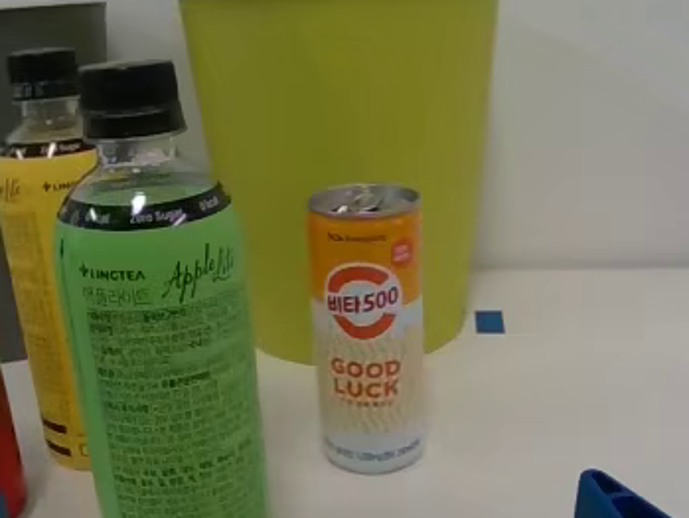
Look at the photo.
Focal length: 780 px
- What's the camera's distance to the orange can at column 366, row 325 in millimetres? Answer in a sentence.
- The camera is 348 millimetres from the orange can at column 366, row 325.
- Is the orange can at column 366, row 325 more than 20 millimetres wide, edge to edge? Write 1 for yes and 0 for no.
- 1
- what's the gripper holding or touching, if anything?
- it doesn't seem to be holding anything.
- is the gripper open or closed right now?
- it looks open
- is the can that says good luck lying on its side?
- no, it's standing upright.
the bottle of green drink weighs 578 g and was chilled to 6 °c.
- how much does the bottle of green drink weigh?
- it weighs 578 g.
